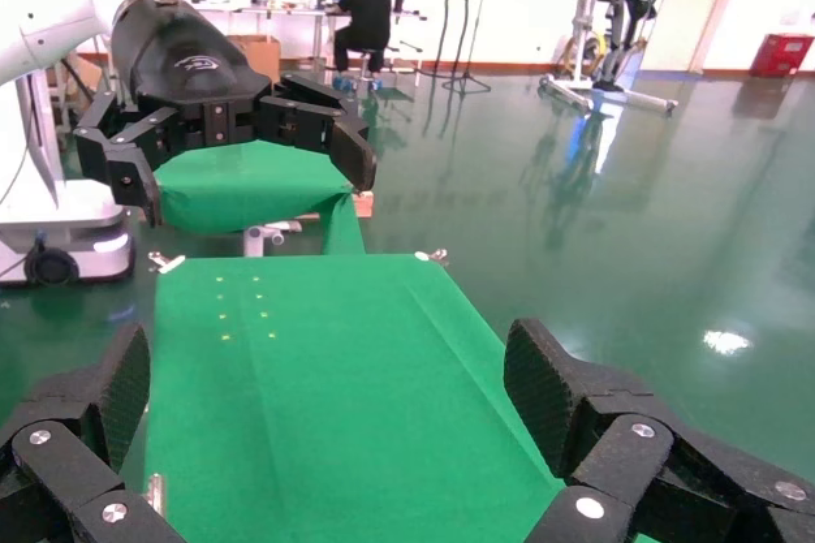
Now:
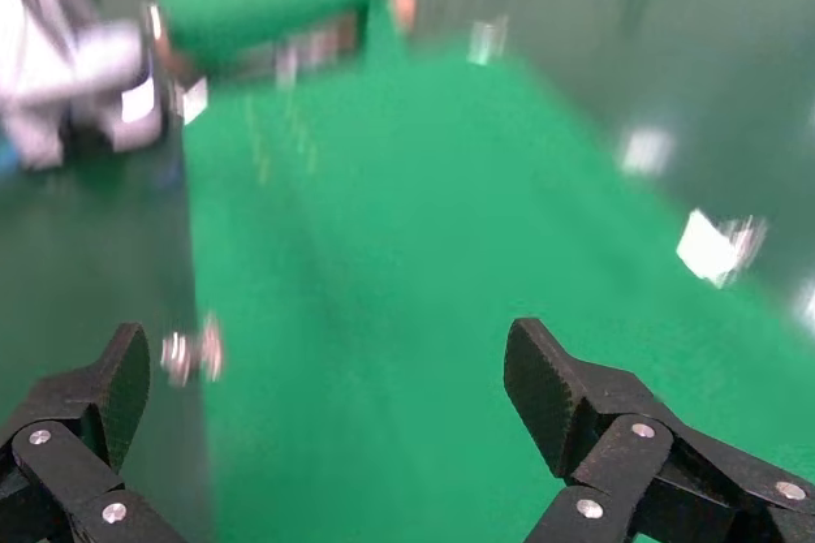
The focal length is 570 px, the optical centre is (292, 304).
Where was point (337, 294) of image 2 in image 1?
[276, 463]
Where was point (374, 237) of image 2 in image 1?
[315, 413]
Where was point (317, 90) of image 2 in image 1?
[280, 266]
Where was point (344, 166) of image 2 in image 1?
[296, 343]
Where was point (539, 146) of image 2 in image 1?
[464, 354]
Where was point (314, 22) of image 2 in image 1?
[283, 211]
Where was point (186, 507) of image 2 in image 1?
out of view
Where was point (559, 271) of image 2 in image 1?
[473, 468]
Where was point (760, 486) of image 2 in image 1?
on the gripper
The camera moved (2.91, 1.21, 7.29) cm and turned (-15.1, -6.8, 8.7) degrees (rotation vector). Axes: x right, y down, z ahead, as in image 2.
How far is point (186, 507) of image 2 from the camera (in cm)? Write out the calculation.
Match in image 1: out of view, so can't triangulate
Estimated depth: about 51.9 cm
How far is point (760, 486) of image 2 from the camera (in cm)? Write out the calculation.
Match in image 1: it moves with the camera, so can't triangulate
Estimated depth: about 8.8 cm
